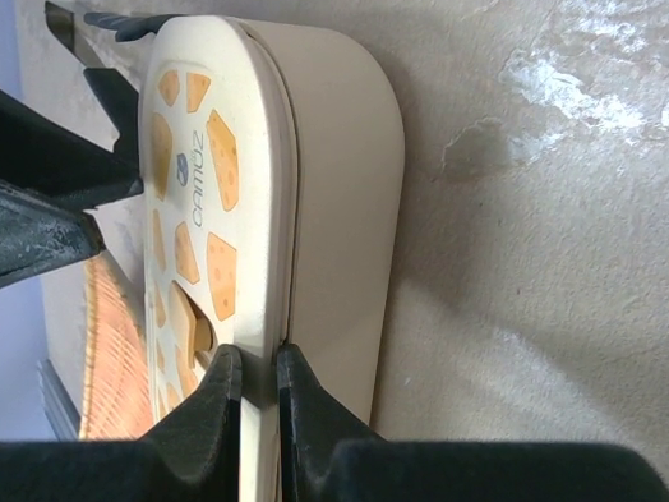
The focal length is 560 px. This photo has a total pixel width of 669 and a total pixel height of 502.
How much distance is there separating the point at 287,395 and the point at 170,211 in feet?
0.326

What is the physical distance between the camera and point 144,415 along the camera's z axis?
35.4 cm

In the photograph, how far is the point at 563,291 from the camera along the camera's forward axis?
0.137m

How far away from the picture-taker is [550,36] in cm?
13.1

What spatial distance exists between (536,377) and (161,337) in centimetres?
13.0

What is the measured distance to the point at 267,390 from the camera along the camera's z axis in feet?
0.331

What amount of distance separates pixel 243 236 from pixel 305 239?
16mm

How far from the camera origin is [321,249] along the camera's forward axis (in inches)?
5.48

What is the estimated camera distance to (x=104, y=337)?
38.5 centimetres

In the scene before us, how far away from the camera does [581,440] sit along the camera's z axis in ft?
0.468

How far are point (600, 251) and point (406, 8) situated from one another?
8.3cm

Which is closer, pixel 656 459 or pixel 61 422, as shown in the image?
pixel 656 459

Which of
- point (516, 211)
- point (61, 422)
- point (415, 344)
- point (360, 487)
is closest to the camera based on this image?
point (360, 487)

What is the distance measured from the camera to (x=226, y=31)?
0.134 m

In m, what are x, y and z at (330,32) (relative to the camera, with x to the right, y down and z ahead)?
(-0.002, -0.060, 0.154)

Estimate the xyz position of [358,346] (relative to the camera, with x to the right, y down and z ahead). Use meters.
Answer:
(0.006, 0.028, 0.165)

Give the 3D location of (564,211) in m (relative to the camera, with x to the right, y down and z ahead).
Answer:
(0.052, -0.009, 0.134)

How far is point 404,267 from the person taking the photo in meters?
0.175

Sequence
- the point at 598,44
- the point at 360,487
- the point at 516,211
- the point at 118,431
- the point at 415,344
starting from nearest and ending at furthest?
the point at 360,487 < the point at 598,44 < the point at 516,211 < the point at 415,344 < the point at 118,431

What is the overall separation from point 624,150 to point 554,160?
15mm

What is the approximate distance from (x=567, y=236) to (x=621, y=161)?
0.020m

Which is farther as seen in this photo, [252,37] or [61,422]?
[61,422]

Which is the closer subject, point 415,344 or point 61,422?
point 415,344
